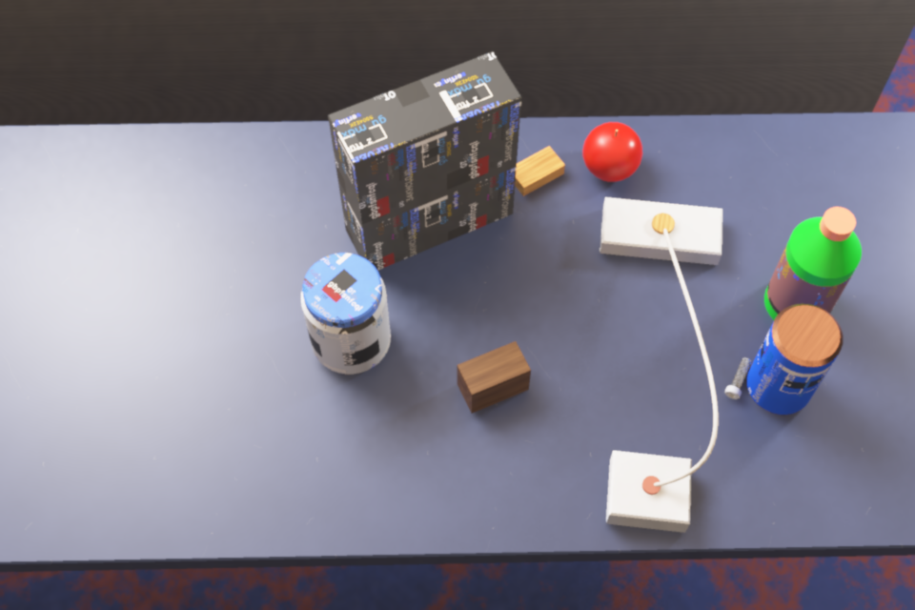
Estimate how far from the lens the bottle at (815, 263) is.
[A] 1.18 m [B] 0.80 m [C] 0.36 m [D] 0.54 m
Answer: [A]
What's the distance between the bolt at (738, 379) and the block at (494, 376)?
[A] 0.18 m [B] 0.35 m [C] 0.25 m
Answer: [C]
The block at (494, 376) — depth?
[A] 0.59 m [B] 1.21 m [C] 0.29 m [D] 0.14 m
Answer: [B]
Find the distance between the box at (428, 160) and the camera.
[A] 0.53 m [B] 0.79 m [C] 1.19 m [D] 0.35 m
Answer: [C]
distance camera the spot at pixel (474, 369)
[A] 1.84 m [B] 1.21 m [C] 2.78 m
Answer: [B]
